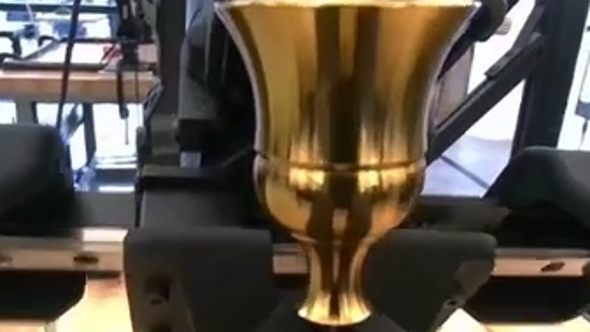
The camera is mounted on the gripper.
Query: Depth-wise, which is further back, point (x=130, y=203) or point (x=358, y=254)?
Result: Point (x=130, y=203)
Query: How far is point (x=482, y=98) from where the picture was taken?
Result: Roughly 57.3 cm
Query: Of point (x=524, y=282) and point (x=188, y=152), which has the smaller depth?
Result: Point (x=188, y=152)
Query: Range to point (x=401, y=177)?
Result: Roughly 8.5 cm
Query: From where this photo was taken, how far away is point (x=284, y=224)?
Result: Roughly 8.7 cm
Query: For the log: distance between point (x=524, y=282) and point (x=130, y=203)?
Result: Roughly 10.6 cm
